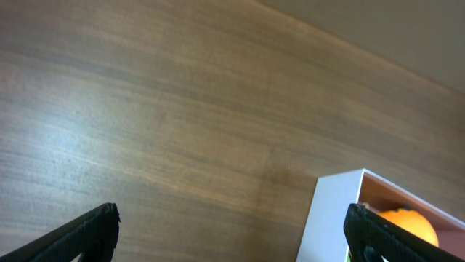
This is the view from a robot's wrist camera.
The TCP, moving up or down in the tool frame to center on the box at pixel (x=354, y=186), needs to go 11.3 centimetres down.
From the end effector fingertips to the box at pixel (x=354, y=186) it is 24.3 centimetres.
